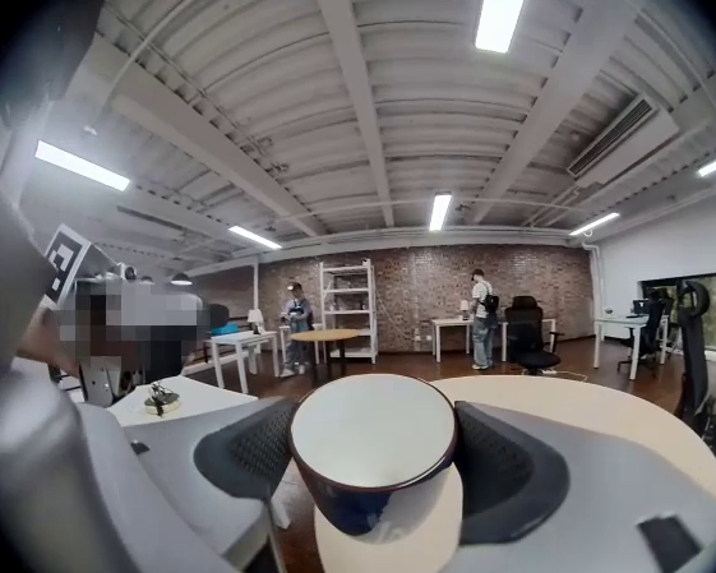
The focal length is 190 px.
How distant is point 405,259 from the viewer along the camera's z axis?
441.1 cm

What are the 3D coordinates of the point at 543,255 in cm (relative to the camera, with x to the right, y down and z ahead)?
(461.0, -88.3, 365.6)

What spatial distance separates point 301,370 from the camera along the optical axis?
3239 millimetres

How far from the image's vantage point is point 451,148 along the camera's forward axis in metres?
2.096

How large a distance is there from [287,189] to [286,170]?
0.504m

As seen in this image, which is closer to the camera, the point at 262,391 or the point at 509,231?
the point at 262,391

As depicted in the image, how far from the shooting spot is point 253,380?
9.264 ft

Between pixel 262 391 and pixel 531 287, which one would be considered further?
pixel 531 287

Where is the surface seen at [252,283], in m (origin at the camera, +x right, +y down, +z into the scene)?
(-3.080, -0.110, 5.324)

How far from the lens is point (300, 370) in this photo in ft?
10.620

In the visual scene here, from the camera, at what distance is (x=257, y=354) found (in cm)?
470.9

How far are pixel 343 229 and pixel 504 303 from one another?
4303 millimetres

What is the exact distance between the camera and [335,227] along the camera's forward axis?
15.538 feet

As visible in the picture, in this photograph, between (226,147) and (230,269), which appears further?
(230,269)

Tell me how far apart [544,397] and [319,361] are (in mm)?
3982

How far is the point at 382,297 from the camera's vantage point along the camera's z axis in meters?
4.449

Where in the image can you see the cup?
(373, 447)

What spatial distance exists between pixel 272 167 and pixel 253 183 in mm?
398
